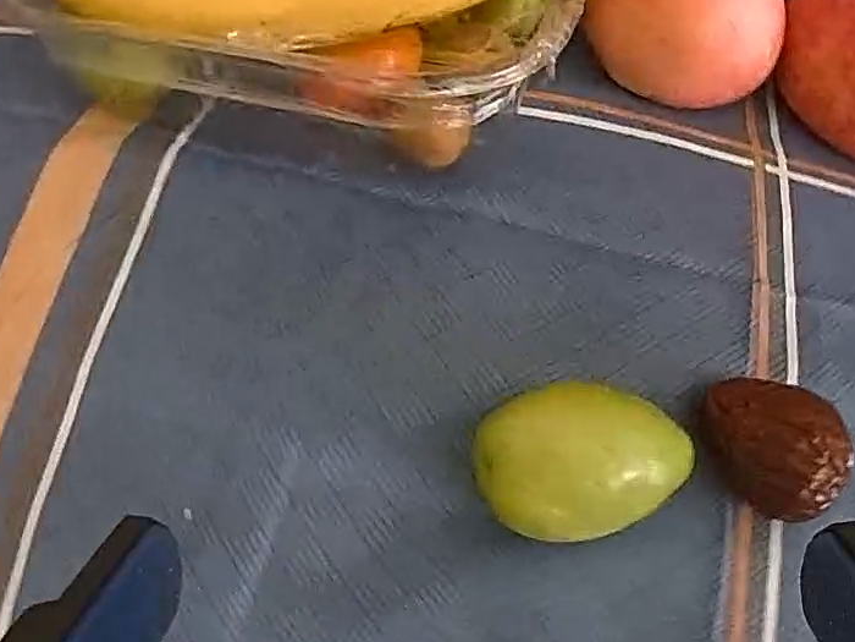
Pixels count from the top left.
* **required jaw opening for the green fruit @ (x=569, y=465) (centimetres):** 4.7
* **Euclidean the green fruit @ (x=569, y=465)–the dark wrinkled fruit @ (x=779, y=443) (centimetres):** 5.8
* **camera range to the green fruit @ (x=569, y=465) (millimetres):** 163
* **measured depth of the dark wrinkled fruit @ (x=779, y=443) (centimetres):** 17.8
